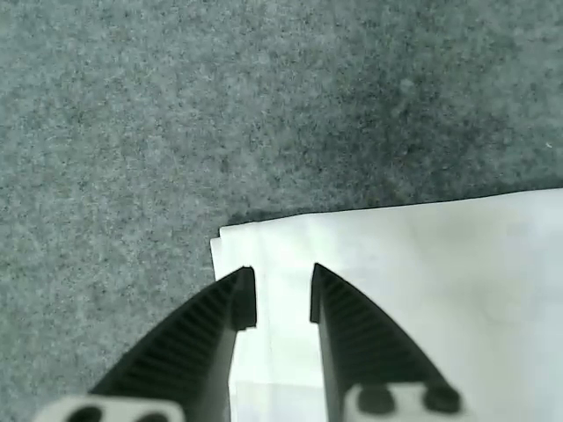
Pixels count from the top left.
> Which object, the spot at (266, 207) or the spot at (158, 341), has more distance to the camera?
It's the spot at (266, 207).
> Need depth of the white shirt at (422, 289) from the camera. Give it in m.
It's roughly 0.204 m from the lens.
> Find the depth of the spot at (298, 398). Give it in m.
0.210 m from the camera.
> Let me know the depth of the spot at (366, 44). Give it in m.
Depth: 0.203 m.
